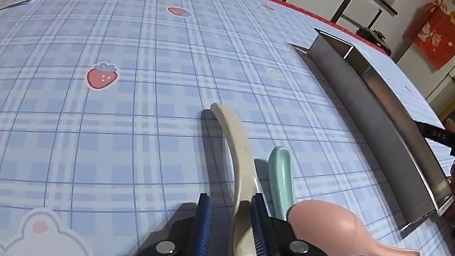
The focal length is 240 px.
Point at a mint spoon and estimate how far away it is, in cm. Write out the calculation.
Location: (281, 182)
Edge pixels: (269, 184), (293, 181)
Size in pixels = √((293 - 269)² + (184 - 181)²) = 24 px
True size ≈ 1.6 cm
Depth = focal length × true size / size in pixels = 240 × 1.6 / 24 = 16.0 cm
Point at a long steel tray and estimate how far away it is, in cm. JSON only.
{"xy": [379, 127], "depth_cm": 22.5}
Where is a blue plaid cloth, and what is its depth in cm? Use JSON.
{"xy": [74, 127], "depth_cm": 12.7}
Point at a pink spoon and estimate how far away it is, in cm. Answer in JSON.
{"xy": [332, 229], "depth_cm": 13.1}
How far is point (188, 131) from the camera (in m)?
0.159
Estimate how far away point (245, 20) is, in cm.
32.1
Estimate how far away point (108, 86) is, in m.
0.157
